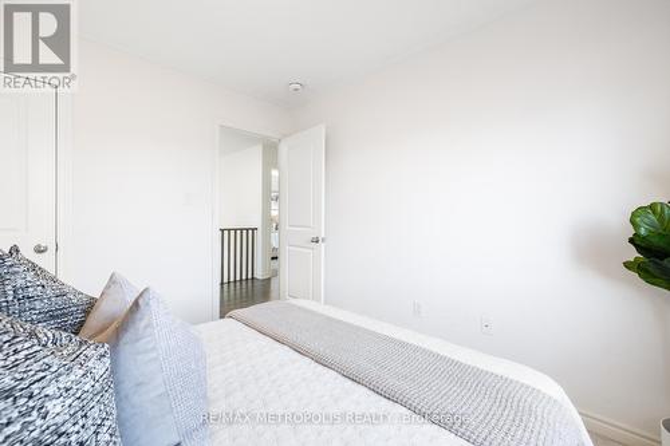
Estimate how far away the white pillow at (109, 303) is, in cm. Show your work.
Edges: (127, 278), (89, 340)
Actual span: about 20.3 cm
Span in pixels = sqrt((127 - 89)^2 + (340 - 278)^2) = 73 px
Focal length: about 290 px
Distance = focal length * actual span / span in pixels = 290 * 20.3 / 73 = 80.6 cm
